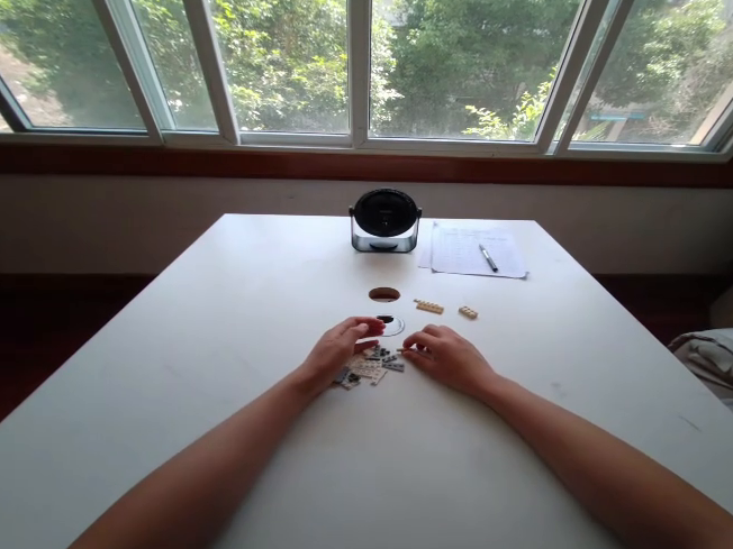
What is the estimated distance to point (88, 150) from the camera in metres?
1.46

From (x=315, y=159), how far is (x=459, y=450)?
131.5 cm

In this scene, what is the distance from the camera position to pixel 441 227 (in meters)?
0.95

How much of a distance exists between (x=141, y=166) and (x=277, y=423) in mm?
1608

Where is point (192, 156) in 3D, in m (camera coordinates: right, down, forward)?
(-0.670, -0.606, 1.408)

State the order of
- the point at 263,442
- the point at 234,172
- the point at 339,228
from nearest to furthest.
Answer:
1. the point at 263,442
2. the point at 339,228
3. the point at 234,172

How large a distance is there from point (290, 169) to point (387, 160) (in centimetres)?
39.4

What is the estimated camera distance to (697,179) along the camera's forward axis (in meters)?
1.50

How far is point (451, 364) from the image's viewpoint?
454 millimetres

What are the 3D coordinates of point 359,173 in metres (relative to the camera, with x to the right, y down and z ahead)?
(-0.025, -0.537, 1.425)

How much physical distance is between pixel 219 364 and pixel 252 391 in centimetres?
7.3

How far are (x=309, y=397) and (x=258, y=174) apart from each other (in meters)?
1.38

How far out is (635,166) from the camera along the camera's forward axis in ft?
4.52

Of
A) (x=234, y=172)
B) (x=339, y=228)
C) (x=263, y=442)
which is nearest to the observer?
(x=263, y=442)

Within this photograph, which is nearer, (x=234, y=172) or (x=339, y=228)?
(x=339, y=228)

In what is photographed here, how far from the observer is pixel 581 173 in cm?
137.8

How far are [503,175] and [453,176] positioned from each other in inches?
7.72

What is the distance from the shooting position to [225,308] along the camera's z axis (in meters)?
0.64

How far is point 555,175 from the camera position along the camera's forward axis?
1369mm

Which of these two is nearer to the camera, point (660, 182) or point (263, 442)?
point (263, 442)

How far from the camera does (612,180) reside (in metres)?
1.44

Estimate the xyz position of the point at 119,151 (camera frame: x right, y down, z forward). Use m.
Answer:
(-0.966, -0.641, 1.444)
